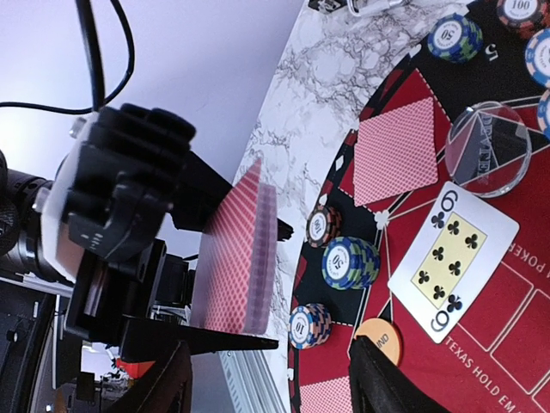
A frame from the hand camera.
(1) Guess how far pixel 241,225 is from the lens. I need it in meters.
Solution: roughly 0.109 meters
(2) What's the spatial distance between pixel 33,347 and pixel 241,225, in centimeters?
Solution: roughly 547.9 centimeters
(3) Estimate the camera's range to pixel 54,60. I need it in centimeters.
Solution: roughly 43.9 centimeters
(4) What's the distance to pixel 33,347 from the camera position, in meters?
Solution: roughly 3.348 meters
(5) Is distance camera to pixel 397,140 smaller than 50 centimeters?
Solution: yes
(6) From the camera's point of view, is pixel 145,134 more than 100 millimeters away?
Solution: no
